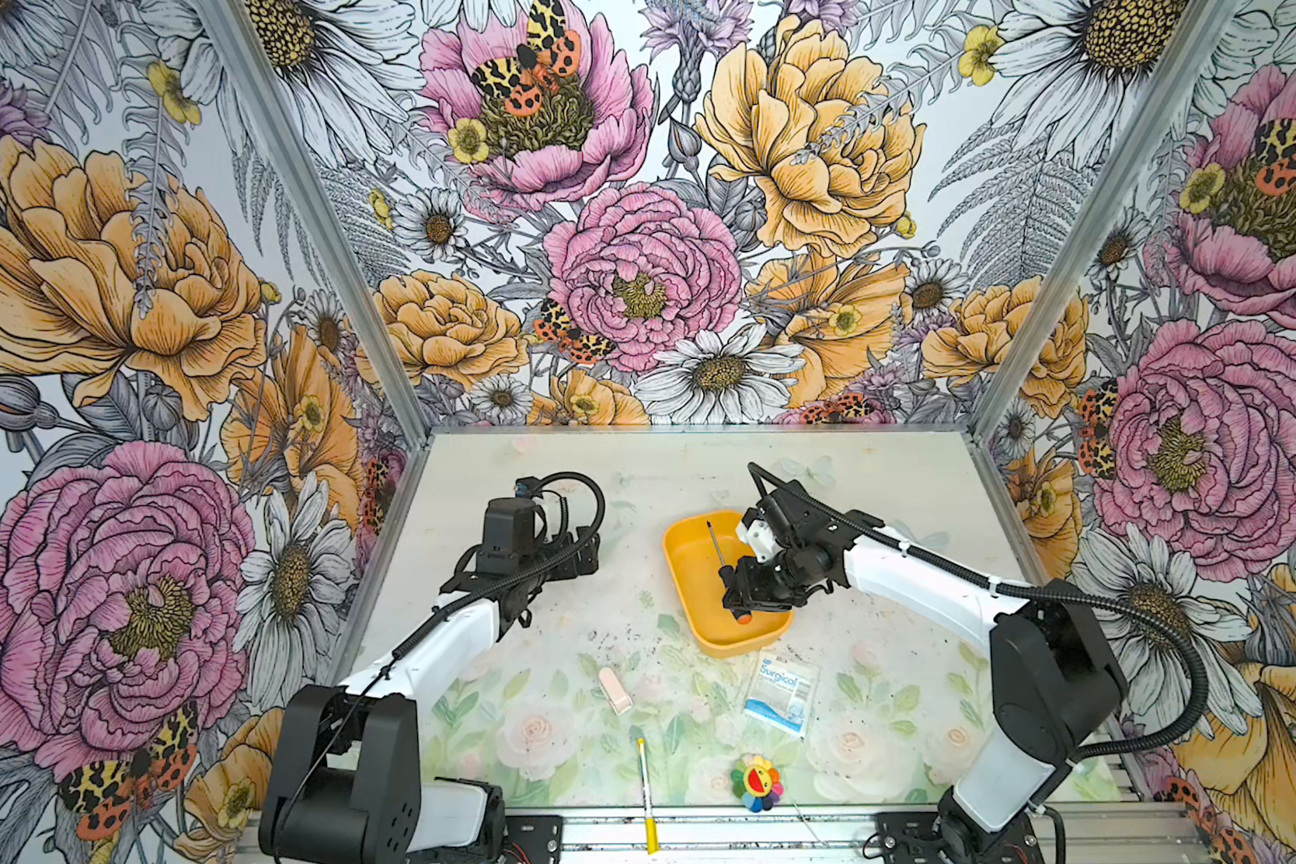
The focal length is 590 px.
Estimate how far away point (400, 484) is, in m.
1.214
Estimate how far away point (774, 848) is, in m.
0.769
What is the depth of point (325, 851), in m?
0.425
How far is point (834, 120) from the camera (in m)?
0.837
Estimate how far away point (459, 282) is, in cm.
101.9
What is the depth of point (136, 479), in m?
0.618
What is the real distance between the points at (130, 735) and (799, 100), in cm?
110.0
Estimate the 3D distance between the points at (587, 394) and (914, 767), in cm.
86.9
